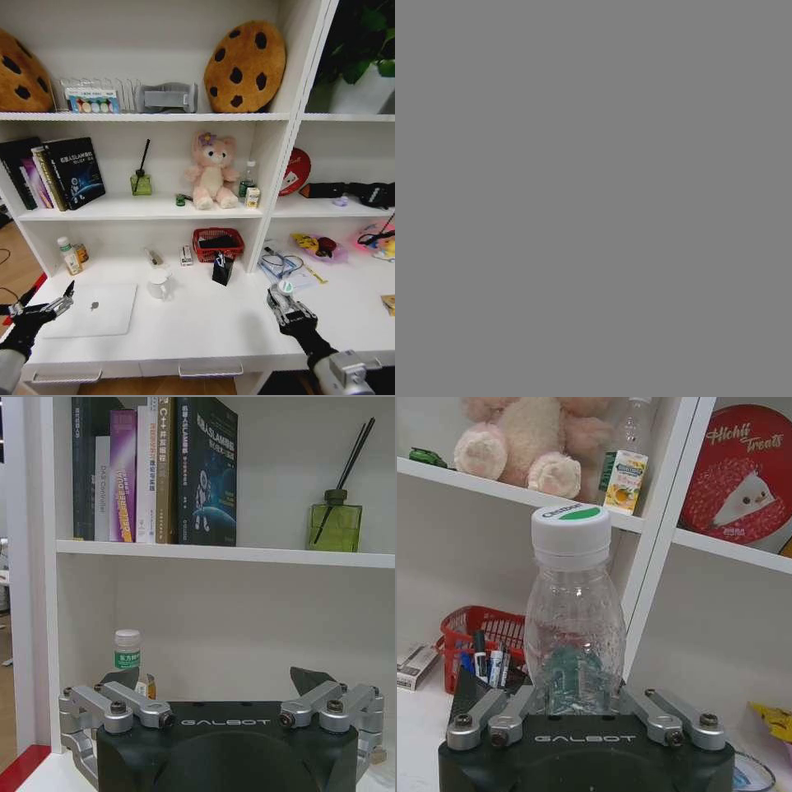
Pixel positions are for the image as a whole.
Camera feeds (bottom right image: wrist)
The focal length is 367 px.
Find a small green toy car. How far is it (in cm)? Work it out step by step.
Position in the image: (428, 456)
Edge pixels: (409, 452), (444, 461)
Apparent span = √((444 - 409)² + (461 - 452)²) = 36 px
Real span ≈ 4.9 cm
Depth = focal length · real span / apparent span = 367 · 4.9 / 36 = 50.0 cm
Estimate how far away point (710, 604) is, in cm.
68.0
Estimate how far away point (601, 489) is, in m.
0.534
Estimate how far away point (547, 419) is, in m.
0.531
